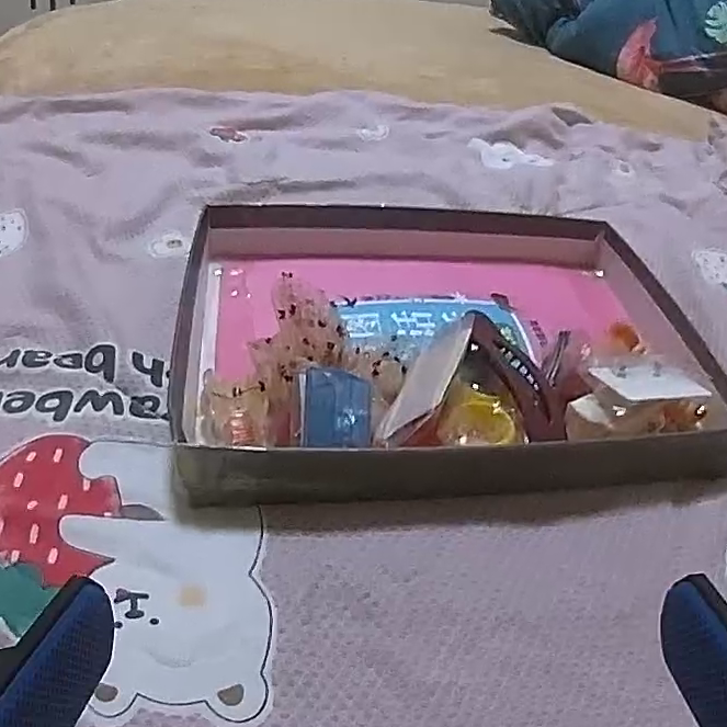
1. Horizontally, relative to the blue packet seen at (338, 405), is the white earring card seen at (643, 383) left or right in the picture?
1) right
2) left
1)
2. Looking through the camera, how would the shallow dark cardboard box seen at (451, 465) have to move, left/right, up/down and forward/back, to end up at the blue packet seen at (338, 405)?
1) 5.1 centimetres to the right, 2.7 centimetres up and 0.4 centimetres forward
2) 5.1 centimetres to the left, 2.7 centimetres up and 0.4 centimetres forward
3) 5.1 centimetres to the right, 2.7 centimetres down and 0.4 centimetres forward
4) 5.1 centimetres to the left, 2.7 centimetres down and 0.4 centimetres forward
2)
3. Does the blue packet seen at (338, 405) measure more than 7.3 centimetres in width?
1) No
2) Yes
1)
